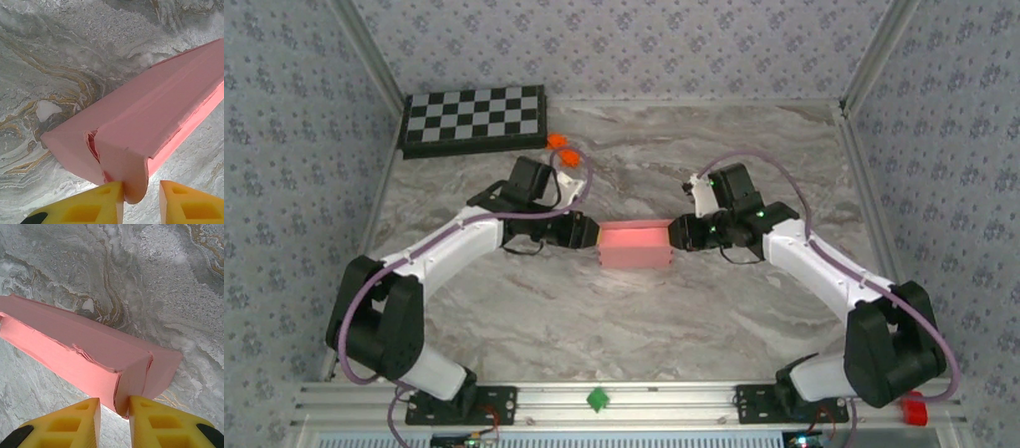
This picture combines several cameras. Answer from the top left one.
For a straight-on approach to the box at (167, 110), shift the end effector one centimetre right and three centimetres up.
